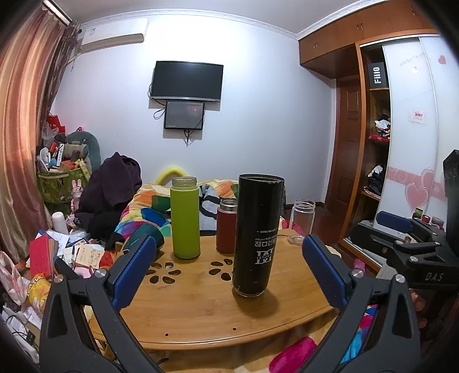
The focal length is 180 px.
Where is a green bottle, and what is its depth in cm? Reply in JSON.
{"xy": [185, 218], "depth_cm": 35.6}
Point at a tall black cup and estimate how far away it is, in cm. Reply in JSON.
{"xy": [256, 235], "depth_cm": 22.8}
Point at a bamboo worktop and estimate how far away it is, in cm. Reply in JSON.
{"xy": [200, 310], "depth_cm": 22.8}
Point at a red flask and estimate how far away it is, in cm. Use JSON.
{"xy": [227, 224], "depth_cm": 39.3}
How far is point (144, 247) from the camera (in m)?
0.094
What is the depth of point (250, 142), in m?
2.001
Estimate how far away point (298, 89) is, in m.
1.982
